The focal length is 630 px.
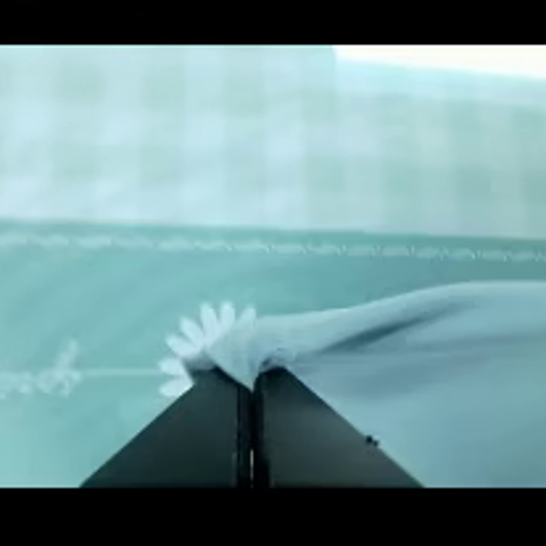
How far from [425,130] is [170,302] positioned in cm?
30.9

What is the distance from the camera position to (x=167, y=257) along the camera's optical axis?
535 mm

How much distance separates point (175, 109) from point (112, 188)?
9.8 centimetres

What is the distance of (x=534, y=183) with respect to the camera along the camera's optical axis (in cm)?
64.6

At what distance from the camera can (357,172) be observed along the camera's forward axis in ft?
1.97

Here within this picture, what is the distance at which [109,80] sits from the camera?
0.57 meters

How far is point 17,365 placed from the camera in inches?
19.10

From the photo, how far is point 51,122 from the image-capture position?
546 mm

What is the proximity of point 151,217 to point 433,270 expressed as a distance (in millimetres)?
262

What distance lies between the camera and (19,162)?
529 millimetres

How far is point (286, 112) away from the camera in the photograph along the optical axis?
603mm

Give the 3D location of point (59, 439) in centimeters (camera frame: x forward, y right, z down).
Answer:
(47.9, -16.3, 12.7)

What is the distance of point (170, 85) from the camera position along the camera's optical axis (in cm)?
58.3

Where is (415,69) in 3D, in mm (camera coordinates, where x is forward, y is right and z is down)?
(650, 145, -207)

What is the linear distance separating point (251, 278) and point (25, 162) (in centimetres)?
21.5

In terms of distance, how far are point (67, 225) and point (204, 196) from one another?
0.12 m

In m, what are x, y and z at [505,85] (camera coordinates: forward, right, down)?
(0.669, 0.243, -0.196)

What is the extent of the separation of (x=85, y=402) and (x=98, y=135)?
23.0 centimetres
